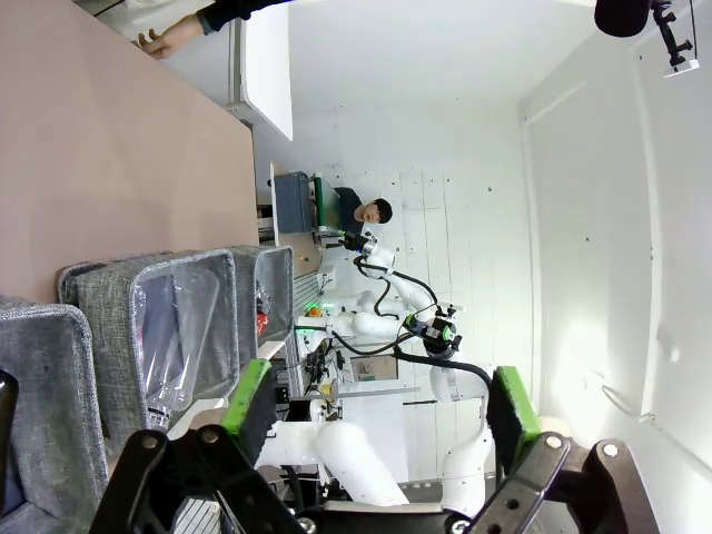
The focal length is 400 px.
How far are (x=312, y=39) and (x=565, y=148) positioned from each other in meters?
2.018

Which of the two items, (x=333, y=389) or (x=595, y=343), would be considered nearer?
(x=333, y=389)

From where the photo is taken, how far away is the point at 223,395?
58.7 centimetres

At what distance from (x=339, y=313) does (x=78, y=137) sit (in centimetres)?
213.4

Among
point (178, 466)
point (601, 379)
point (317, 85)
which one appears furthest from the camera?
point (317, 85)

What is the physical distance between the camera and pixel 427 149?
3.700m

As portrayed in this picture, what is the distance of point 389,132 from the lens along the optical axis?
371.4cm

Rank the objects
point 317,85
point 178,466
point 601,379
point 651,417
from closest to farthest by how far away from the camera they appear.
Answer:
1. point 178,466
2. point 651,417
3. point 601,379
4. point 317,85

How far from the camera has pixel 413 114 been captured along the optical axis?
365.5cm

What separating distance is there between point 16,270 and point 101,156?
20.0 cm

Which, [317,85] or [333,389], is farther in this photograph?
[317,85]

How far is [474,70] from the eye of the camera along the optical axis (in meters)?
2.767

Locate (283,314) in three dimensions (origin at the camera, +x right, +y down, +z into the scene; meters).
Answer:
(-0.182, 0.104, 0.997)

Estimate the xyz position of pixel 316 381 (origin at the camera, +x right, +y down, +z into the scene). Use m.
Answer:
(-0.230, 0.631, 2.291)

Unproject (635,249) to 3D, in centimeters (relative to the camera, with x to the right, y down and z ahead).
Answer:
(164.2, -13.5, 196.8)

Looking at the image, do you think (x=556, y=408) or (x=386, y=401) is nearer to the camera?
(x=386, y=401)

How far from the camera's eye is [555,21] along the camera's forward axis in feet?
6.167

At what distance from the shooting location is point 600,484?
0.079 meters

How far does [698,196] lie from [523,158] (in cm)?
234.0

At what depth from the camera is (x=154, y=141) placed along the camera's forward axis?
0.549 m

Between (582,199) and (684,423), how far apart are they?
1.713 meters

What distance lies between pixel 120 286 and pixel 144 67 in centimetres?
37.6

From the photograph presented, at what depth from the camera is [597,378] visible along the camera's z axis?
8.117 feet
